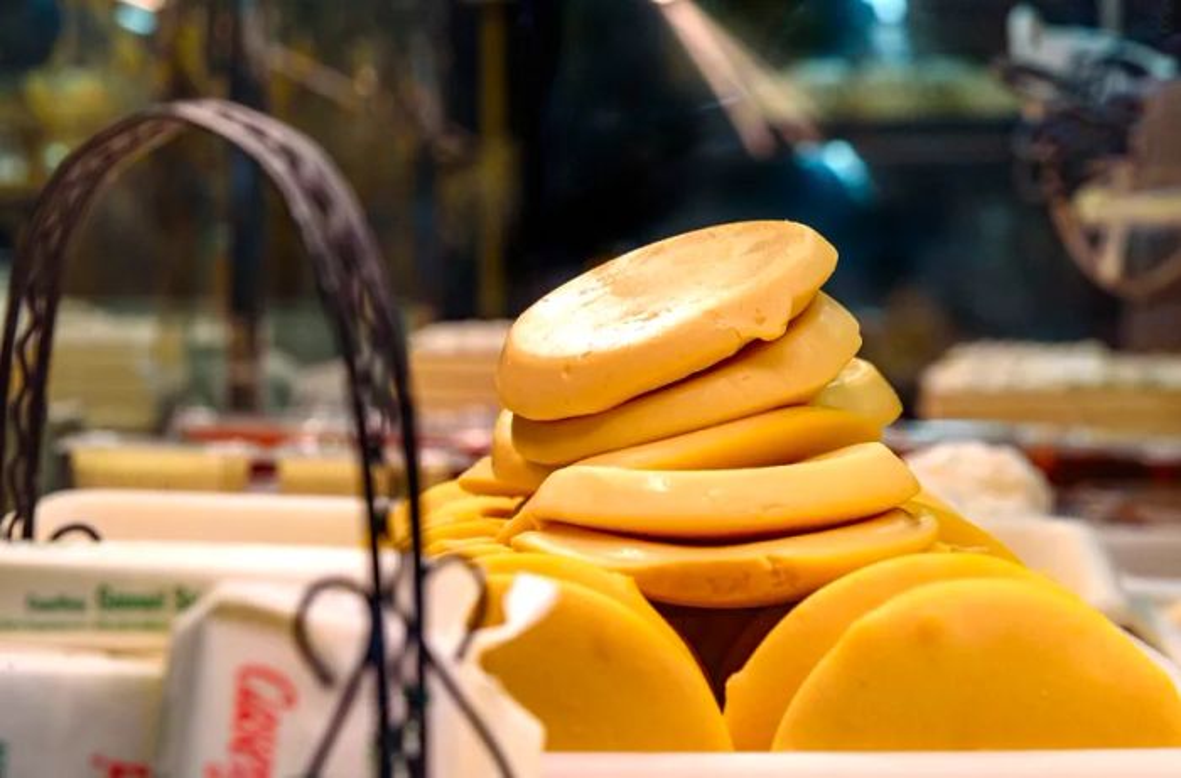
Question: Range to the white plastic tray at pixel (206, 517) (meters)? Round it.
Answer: Roughly 0.79 m from the viewpoint.

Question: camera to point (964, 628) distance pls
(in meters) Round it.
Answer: About 0.60 m.

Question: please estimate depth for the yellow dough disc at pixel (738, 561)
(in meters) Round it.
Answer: It's about 0.62 m away.

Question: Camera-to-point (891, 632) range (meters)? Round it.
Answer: 0.60 m or so.

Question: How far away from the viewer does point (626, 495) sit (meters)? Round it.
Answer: Around 0.63 m.

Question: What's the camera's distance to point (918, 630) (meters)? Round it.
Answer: Close to 0.60 m.

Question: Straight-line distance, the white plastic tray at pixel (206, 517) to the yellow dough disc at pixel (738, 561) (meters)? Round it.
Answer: That's roughly 0.24 m.

